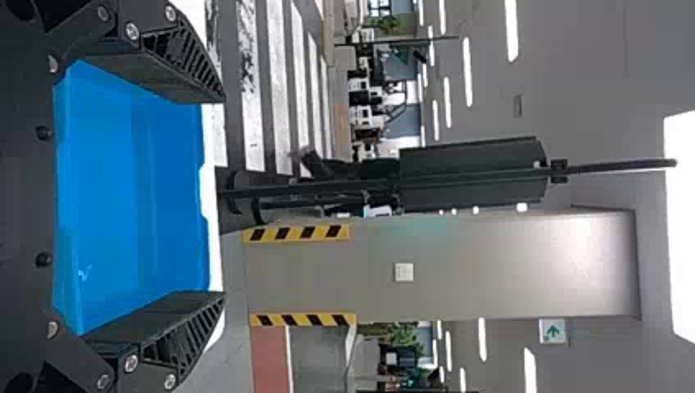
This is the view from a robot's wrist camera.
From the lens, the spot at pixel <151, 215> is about 0.5m away.
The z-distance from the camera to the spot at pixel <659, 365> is 2.2m.
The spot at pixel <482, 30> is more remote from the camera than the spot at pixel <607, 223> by 3.4m.
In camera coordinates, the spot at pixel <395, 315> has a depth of 2.5m.
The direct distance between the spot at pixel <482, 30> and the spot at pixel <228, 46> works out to 4.7m.
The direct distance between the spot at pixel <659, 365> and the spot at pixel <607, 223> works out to 0.9m.
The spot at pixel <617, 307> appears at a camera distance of 2.4m.
